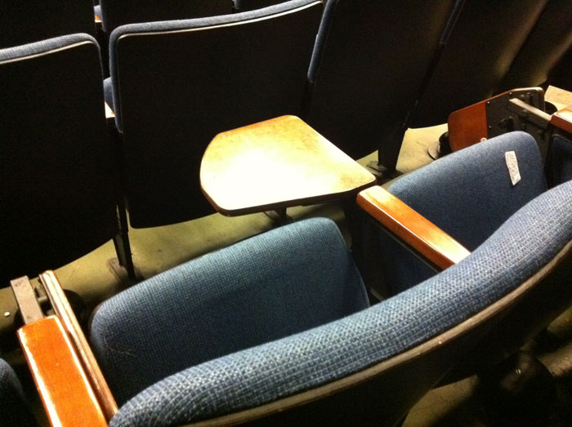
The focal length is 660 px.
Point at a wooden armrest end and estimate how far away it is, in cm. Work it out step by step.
Pixel: (412, 227)
Edges: (360, 192), (459, 260)
Size in pixels = sqrt((459 - 360)^2 + (260 - 192)^2) = 120 px
True size: about 20.9 cm
Distance = focal length * true size / size in pixels = 660 * 20.9 / 120 = 114.9 cm
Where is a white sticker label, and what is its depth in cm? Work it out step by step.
Pixel: (512, 166)
Edges: (509, 151), (516, 184)
Size in pixels = sqrt((516 - 509)^2 + (184 - 151)^2) = 34 px
True size: about 7.0 cm
Distance = focal length * true size / size in pixels = 660 * 7.0 / 34 = 135.9 cm
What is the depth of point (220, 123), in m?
1.484
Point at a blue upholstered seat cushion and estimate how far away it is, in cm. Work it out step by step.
Pixel: (225, 304)
Edges: (96, 353), (350, 257)
Size in pixels = sqrt((350 - 96)^2 + (353 - 257)^2) = 272 px
True size: about 45.9 cm
Distance = focal length * true size / size in pixels = 660 * 45.9 / 272 = 111.4 cm
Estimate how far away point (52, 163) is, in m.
1.273
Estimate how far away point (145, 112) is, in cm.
135.6
